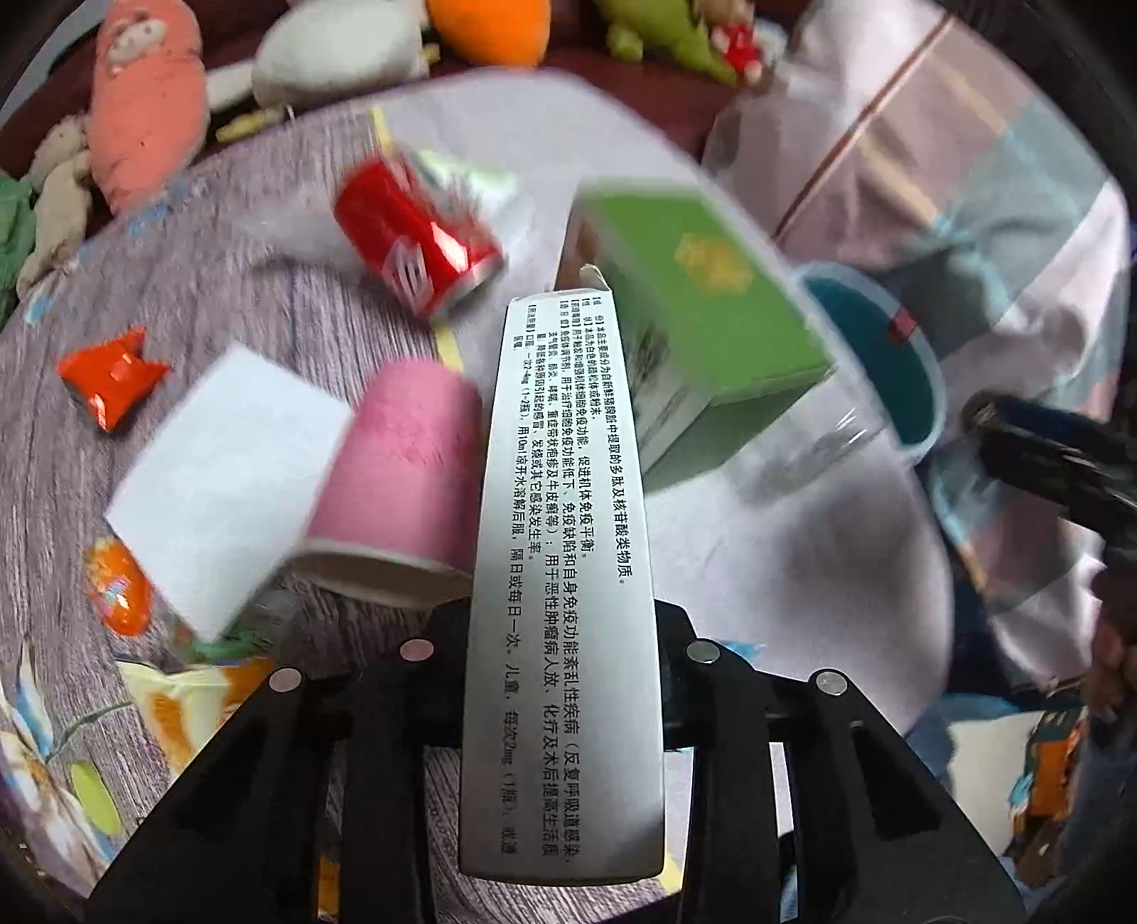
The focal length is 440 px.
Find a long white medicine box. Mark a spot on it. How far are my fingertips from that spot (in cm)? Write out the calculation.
Where the fingertips would meet: at (556, 576), depth: about 13.1 cm
Long white medicine box: at (562, 569), depth: about 7.9 cm
Forward = object depth - fingertip depth = 7.9 - 13.1 = -5.2 cm
Right of the fingertips: about 0.1 cm
Down from the fingertips: about -1.5 cm
Total distance = sqrt(forward^2 + right^2 + down^2) = sqrt((-5.2)^2 + 0.1^2 + (-1.5)^2) = 5.4 cm
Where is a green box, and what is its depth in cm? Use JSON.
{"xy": [704, 313], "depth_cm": 11.8}
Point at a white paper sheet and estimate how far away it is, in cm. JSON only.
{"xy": [221, 477], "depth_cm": 15.3}
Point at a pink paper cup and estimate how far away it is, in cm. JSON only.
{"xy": [399, 484], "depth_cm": 13.1}
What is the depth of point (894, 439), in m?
0.236
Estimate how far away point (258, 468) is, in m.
0.164
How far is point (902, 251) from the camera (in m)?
0.331
